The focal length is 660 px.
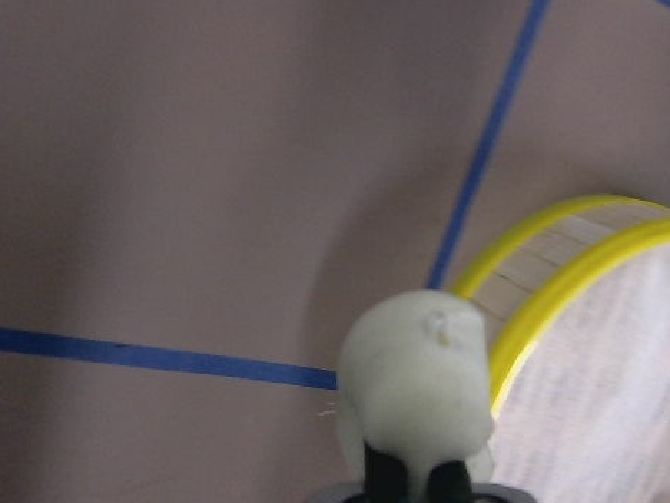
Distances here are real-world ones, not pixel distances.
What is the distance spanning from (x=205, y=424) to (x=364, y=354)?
0.615 feet

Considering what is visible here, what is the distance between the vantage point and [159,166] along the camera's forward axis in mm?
275

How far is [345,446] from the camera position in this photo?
15.9 centimetres

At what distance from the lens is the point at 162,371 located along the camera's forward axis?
30.4 cm

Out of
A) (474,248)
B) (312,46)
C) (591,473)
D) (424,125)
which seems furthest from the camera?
(591,473)

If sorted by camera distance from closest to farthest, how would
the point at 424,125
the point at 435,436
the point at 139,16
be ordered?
the point at 435,436 → the point at 139,16 → the point at 424,125

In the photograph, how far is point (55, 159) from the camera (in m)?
0.261

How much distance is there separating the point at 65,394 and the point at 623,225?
0.865 ft

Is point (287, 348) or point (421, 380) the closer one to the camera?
point (421, 380)

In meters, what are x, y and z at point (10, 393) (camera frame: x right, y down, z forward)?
(-0.135, 0.059, 0.283)

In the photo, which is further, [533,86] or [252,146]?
[533,86]

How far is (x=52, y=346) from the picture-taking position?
0.283m

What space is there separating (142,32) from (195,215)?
78 millimetres

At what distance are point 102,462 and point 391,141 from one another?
196mm

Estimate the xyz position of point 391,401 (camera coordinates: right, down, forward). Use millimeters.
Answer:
(12, 32, 143)

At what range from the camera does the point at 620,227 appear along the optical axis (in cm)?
30.9

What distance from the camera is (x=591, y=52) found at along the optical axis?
0.332 metres

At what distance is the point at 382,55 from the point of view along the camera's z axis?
293 mm

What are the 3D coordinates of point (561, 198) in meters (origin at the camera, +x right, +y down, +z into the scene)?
(0.123, -0.029, 0.352)

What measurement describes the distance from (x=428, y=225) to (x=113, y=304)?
5.95 inches

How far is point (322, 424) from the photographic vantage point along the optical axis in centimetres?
34.3

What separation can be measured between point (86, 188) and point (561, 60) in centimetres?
23.3

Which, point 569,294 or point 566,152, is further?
point 566,152
